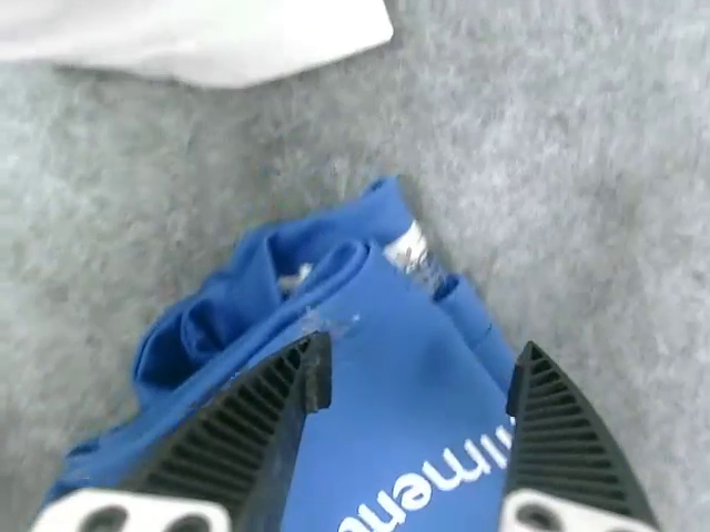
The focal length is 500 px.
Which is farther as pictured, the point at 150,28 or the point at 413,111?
the point at 413,111

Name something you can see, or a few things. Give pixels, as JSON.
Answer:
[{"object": "royal-blue cotton shirt", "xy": [388, 433]}]

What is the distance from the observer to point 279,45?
0.14 meters

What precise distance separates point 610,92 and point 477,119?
46mm

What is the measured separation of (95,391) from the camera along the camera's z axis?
0.17m

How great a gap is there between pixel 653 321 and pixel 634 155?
0.06m

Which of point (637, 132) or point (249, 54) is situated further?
point (637, 132)

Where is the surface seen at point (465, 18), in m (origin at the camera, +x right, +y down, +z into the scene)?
(0.032, -0.079, 0.160)

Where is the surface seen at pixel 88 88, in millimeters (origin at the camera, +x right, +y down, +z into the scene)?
(-86, -55, 155)

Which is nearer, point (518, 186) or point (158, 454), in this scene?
point (158, 454)

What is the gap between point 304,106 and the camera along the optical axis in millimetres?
161

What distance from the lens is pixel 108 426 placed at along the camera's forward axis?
179 mm

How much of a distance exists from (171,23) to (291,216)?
0.07 metres

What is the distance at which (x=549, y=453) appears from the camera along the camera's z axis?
0.09 m

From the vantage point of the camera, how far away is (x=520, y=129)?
6.64 inches

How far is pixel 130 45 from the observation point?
0.13 metres

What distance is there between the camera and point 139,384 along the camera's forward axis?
0.559 ft

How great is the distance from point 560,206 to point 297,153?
93 millimetres
